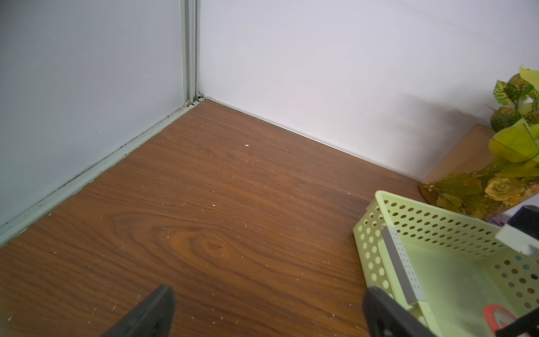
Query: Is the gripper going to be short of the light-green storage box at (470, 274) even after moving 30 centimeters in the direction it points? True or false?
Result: false
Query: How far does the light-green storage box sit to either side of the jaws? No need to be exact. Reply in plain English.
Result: The lateral move that lines the hand up with the light-green storage box is 36 centimeters to the right.
